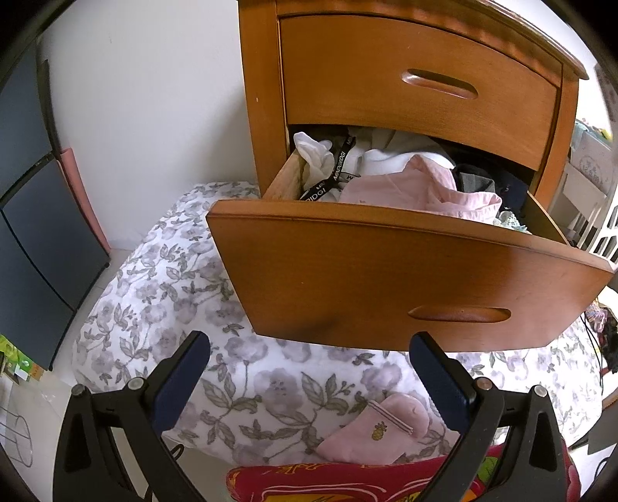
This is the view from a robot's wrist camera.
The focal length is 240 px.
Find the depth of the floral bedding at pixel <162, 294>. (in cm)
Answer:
Roughly 42.6 centimetres.
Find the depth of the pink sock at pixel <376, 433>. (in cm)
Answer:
Roughly 24.3 centimetres.
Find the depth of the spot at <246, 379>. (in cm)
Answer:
Roughly 31.5 centimetres.
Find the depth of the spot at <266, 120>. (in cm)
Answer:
Roughly 26.0 centimetres.
